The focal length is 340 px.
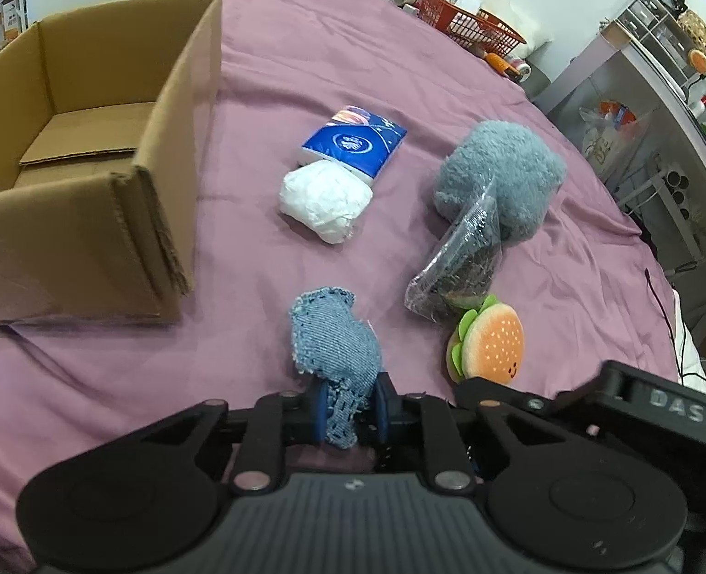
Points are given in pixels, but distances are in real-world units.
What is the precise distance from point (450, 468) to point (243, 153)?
8.17 inches

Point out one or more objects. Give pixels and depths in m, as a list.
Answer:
- red basket [471, 25]: 0.435 m
- blue tissue pack [354, 143]: 0.201 m
- grey furry plush [498, 180]: 0.169 m
- blue denim soft toy [333, 343]: 0.126 m
- open empty cardboard box [81, 143]: 0.164 m
- burger plush [492, 343]: 0.172 m

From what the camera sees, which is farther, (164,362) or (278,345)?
(278,345)

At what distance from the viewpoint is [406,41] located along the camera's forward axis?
36.1cm

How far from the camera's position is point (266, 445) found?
0.071 meters

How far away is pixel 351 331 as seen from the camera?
0.134 m

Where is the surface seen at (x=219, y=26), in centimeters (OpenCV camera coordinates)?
(-8.4, -16.7, 15.8)

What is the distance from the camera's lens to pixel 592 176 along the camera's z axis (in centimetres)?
39.2

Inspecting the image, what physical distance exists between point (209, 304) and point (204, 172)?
8.6 cm

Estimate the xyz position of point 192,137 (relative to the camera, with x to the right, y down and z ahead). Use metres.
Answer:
(-0.072, -0.068, 0.132)

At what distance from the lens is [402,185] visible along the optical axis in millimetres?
229

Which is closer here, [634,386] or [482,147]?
[634,386]

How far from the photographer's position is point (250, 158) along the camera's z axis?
20.1 centimetres

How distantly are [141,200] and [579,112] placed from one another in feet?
3.235

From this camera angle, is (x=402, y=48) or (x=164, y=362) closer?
(x=164, y=362)

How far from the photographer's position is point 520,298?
0.741 feet

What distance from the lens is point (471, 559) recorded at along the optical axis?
38 millimetres
